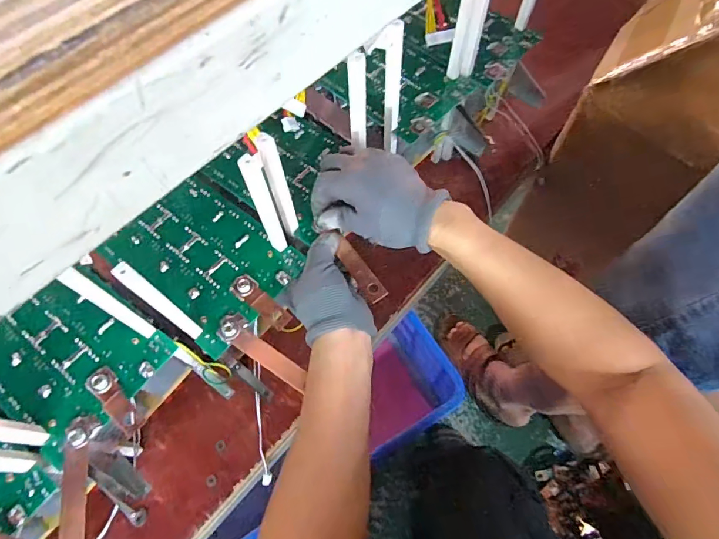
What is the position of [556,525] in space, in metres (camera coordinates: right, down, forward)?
(0.384, 0.498, 0.817)

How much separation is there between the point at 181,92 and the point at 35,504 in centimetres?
38.1

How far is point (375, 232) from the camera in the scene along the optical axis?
14.70 inches

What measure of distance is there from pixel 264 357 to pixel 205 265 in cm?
11.5

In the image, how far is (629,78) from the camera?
514 mm

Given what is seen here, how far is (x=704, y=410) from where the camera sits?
298 mm

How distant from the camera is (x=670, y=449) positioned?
0.874 feet

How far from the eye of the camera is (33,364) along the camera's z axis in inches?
15.17

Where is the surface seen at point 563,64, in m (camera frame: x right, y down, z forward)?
(0.425, -0.429, 0.877)

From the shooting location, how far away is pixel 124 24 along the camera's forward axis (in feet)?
0.333

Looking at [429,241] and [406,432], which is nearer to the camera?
[429,241]

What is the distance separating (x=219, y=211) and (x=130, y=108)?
355mm

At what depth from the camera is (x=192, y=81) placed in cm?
12.1

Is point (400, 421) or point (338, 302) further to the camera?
point (400, 421)

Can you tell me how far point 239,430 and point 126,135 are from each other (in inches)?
18.26

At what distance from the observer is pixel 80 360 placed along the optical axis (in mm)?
385

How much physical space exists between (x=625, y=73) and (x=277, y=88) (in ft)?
1.777

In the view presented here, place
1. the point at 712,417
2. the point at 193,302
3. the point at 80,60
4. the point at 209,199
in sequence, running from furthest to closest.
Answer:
the point at 209,199 → the point at 193,302 → the point at 712,417 → the point at 80,60

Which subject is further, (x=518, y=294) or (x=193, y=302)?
(x=193, y=302)

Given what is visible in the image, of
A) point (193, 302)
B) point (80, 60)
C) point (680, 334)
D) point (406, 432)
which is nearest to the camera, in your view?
point (80, 60)

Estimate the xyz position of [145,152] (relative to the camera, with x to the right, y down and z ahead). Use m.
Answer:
(-0.063, -0.034, 0.123)

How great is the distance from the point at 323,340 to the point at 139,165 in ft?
0.854

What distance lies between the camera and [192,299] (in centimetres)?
40.8
